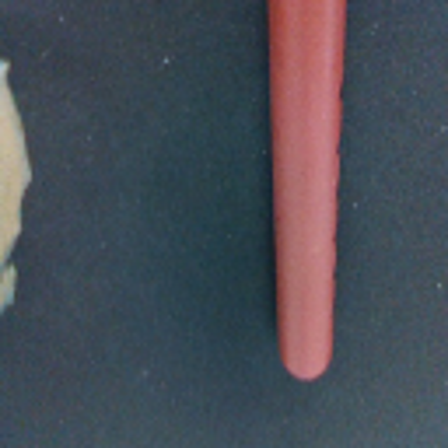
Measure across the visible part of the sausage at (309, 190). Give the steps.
Physical size ~ 1.8 cm
Opposite edges: (274, 190), (337, 190)
Size in pixels = 337 - 274 = 63 px
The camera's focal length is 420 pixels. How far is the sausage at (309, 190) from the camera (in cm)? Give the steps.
Distance = focal length * physical size / size in pixels = 420 * 1.8 / 63 = 12.0 cm
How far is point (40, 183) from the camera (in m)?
0.13
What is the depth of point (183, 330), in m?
0.16
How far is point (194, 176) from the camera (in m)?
0.13
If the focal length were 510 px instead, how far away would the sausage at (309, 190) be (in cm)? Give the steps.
Distance = focal length * physical size / size in pixels = 510 * 1.8 / 63 = 14.6 cm
